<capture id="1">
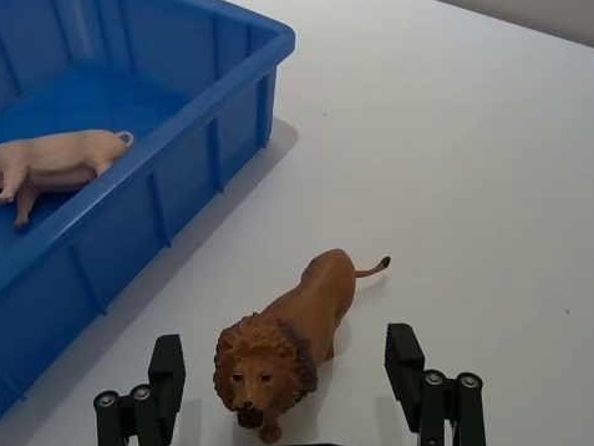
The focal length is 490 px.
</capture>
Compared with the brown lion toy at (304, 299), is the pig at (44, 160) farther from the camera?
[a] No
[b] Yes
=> b
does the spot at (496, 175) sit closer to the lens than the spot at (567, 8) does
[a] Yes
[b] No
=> a
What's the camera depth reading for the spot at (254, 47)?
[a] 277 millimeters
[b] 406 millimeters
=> a
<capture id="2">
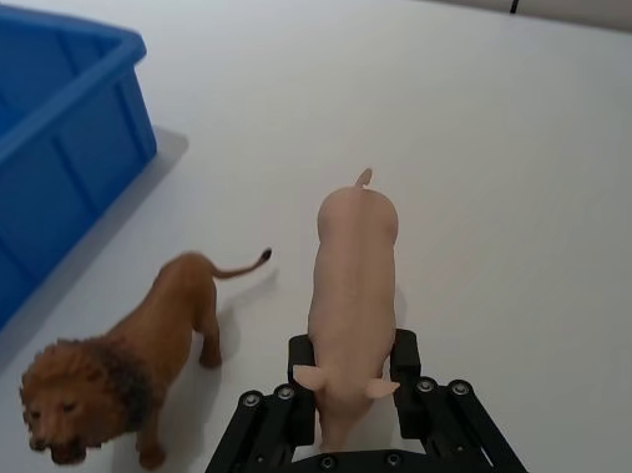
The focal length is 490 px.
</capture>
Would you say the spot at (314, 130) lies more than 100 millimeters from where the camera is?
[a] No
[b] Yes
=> b
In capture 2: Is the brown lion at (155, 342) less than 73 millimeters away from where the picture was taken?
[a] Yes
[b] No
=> b
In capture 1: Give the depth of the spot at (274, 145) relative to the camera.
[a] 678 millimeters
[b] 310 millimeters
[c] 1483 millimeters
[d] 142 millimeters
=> b
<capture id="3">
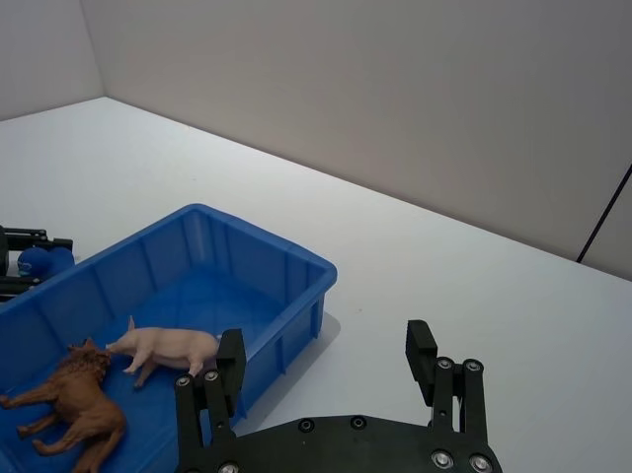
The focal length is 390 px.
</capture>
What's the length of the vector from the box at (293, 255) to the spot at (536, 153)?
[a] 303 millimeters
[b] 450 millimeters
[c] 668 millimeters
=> a
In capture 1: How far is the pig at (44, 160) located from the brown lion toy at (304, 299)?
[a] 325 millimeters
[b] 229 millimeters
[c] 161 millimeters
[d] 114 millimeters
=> c
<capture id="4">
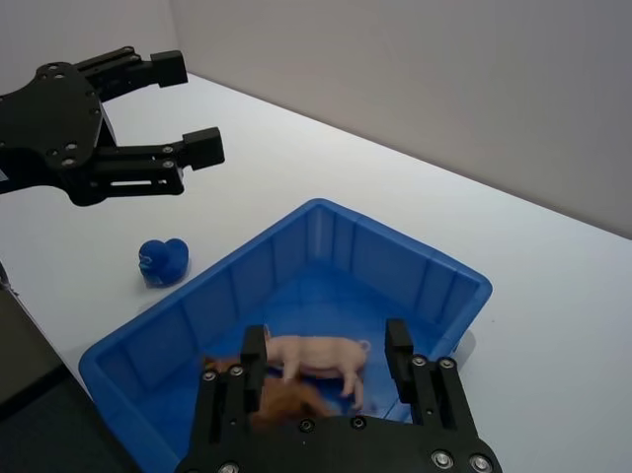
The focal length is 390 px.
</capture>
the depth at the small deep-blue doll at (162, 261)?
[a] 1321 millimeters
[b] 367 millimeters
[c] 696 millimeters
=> b
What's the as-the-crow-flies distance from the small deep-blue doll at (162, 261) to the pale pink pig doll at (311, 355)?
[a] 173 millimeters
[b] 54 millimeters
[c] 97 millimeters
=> a
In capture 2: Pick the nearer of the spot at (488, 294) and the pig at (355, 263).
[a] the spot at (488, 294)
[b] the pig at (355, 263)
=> b
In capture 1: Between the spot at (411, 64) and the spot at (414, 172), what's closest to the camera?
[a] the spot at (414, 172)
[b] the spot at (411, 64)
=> a
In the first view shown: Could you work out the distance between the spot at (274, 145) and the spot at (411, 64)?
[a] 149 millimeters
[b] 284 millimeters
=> a
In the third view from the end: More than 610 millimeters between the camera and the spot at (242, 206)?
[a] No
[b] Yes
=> a
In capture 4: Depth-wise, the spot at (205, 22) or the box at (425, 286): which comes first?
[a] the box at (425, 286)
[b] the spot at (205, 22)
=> a
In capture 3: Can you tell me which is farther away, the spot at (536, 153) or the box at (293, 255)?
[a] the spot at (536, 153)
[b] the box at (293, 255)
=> a
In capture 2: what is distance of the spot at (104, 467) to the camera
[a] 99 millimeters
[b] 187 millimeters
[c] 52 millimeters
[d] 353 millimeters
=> b
